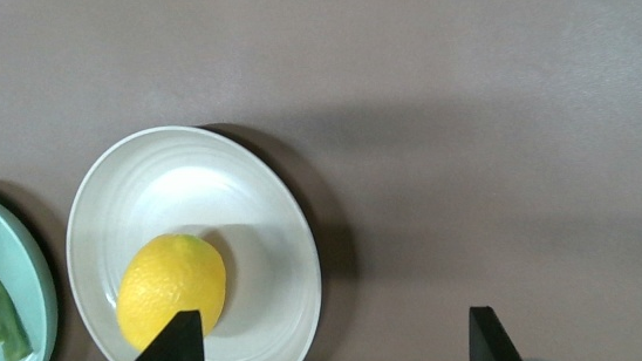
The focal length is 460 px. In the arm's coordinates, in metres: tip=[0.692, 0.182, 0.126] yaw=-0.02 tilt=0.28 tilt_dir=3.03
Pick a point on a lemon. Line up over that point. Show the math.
Lemon: pixel (175, 273)
Where the gripper would land: (406, 224)
Error right in the picture ≈ -0.133 m
Error up in the picture ≈ -0.025 m
Picture right, in the arm's axes = (cos(yaw), sin(yaw)) = (cos(-0.02), sin(-0.02)) = (1.000, -0.020)
Picture up, in the arm's axes = (-sin(yaw), cos(yaw)) = (0.020, 1.000)
Move = error right · picture right + error up · picture up = -0.133 · (1.000, -0.020) + (-0.025) · (0.020, 1.000) = (-0.134, -0.022) m
Goal = tip + move = (0.692, 0.182) + (-0.134, -0.022) = (0.558, 0.160) m
Distance to move = √((-0.134)² + (-0.022)²) = 0.136 m
Lined up already (within 0.02 m)? 0.136 ≥ 0.02, so no
